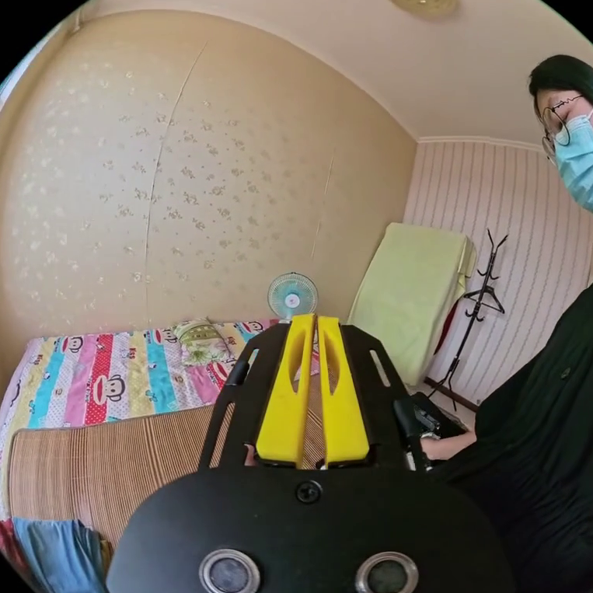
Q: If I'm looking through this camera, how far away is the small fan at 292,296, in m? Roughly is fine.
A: 1.84 meters
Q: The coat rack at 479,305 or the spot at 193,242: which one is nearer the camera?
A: the spot at 193,242
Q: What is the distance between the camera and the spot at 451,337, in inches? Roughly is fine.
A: 84 inches
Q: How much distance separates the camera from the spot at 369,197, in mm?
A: 2461 millimeters
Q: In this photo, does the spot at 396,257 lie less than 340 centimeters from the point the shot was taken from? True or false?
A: true
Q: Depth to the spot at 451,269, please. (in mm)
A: 2036 millimeters
